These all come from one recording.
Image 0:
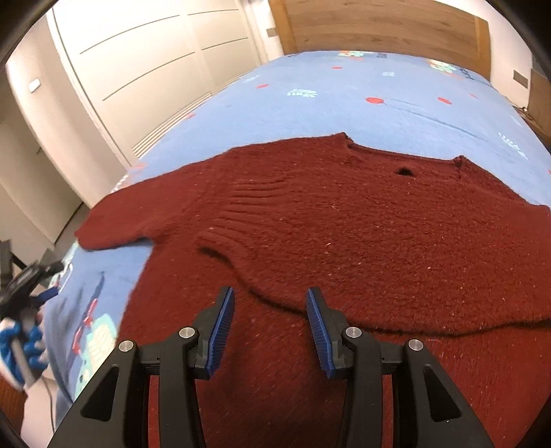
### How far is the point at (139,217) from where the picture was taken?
About 290 millimeters

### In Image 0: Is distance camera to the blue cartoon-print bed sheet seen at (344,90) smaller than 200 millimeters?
No

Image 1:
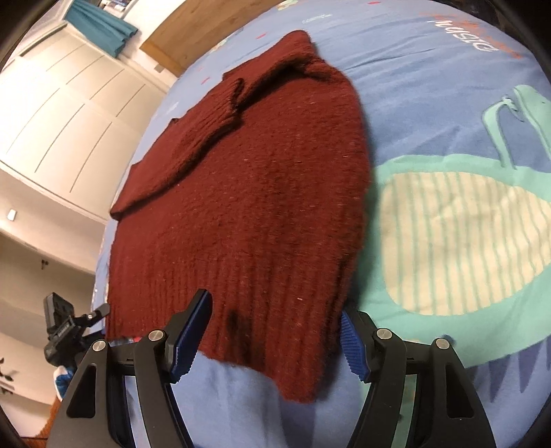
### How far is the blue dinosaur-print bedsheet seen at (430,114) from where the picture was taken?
About 99 millimeters

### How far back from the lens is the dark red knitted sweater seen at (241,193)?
About 154 millimeters

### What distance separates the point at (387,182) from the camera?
About 108 millimeters

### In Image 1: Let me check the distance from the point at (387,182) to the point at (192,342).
About 133 millimeters

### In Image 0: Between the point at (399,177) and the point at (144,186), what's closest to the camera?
The point at (399,177)

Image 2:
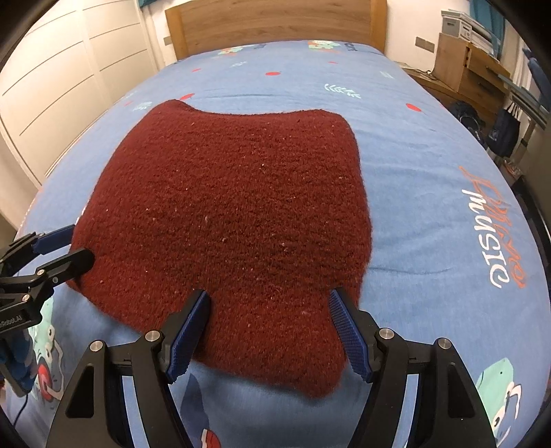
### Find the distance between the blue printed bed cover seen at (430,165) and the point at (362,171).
About 121 millimeters

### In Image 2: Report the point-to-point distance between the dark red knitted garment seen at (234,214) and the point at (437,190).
About 242 millimeters

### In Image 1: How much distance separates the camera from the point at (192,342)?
About 83 millimeters

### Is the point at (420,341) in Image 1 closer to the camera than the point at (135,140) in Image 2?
Yes

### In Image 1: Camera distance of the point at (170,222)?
About 214 millimeters

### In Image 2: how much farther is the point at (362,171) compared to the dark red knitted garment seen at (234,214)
About 92 millimeters

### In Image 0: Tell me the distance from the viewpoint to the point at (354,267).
About 145 millimeters

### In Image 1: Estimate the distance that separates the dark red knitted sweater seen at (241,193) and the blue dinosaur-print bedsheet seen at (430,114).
About 154 millimeters

